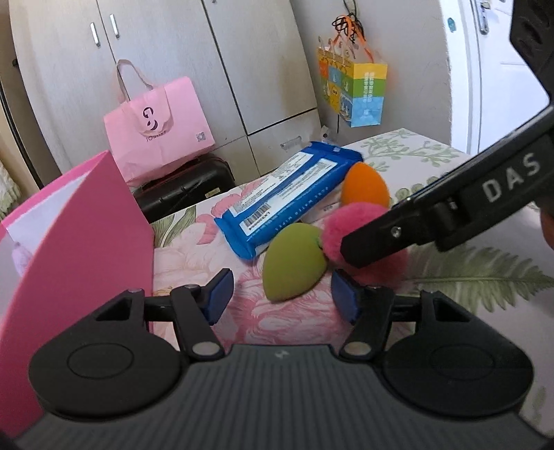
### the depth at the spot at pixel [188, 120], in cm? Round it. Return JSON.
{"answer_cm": 71}

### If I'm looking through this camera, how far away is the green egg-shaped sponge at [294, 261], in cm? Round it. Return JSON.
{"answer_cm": 15}

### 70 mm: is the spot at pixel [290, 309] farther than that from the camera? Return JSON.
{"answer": true}

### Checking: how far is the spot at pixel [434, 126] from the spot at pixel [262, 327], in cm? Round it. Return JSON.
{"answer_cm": 65}

